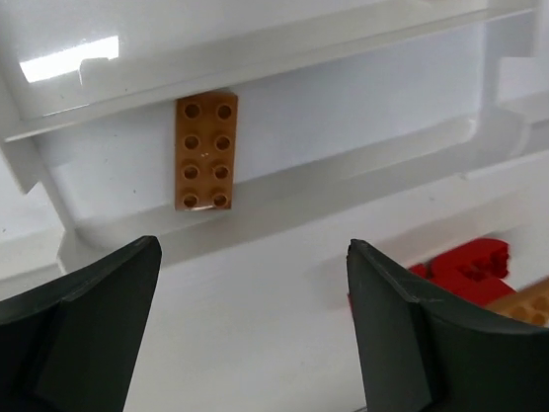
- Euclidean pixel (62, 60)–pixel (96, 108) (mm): 25
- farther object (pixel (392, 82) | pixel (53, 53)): pixel (392, 82)
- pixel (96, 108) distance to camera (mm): 187
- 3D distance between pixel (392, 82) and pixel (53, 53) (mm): 180
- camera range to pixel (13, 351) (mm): 63
